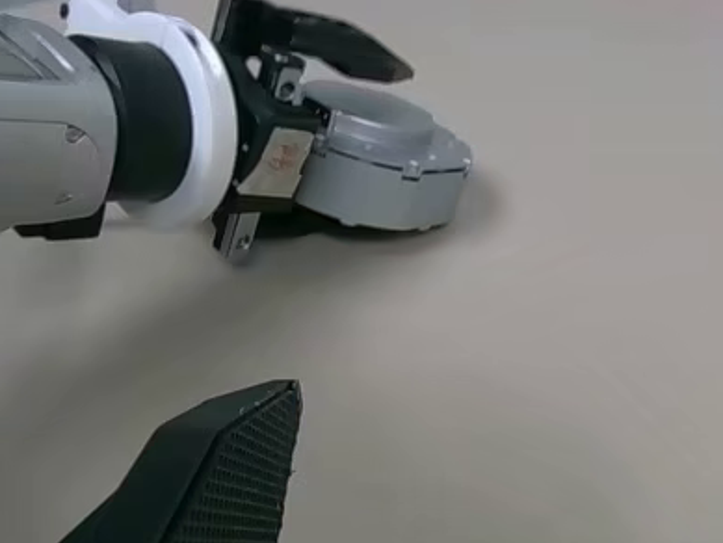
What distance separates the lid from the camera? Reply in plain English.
The estimated depth of the lid from the camera is 26.0 centimetres.
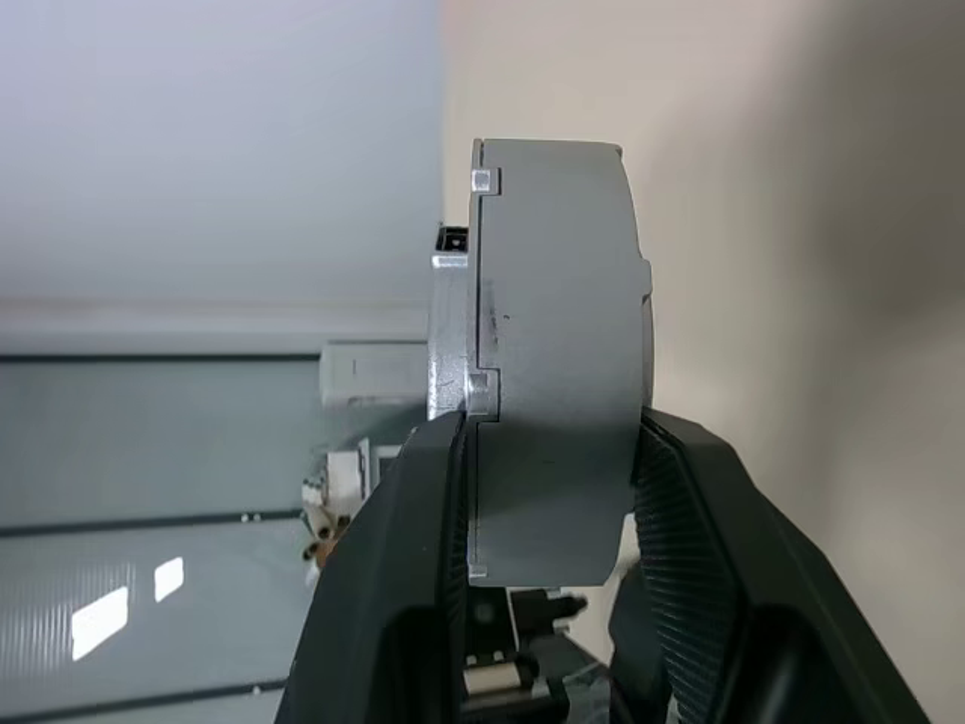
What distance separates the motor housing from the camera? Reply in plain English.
The estimated depth of the motor housing from the camera is 9.2 centimetres.
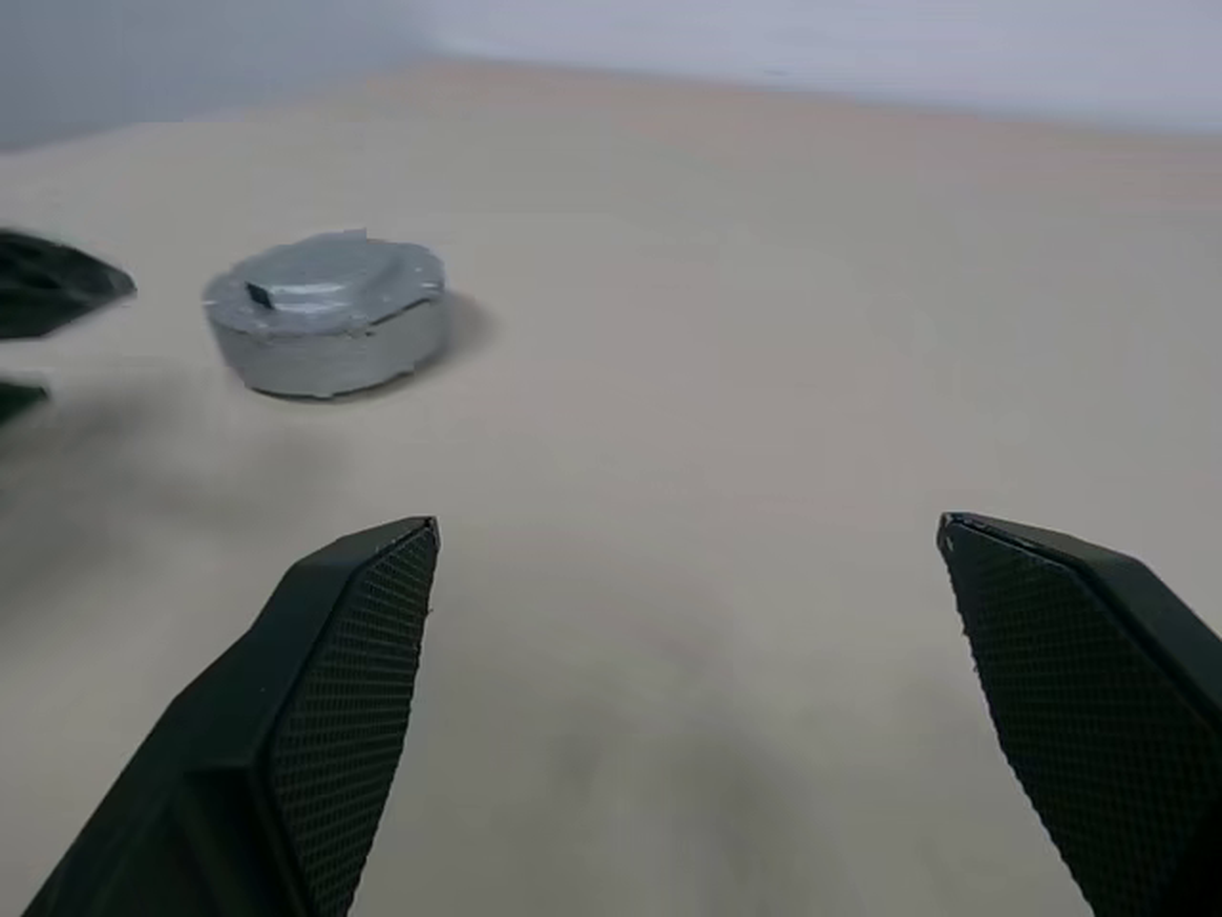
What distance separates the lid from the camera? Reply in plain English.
The estimated depth of the lid from the camera is 25.5 centimetres.
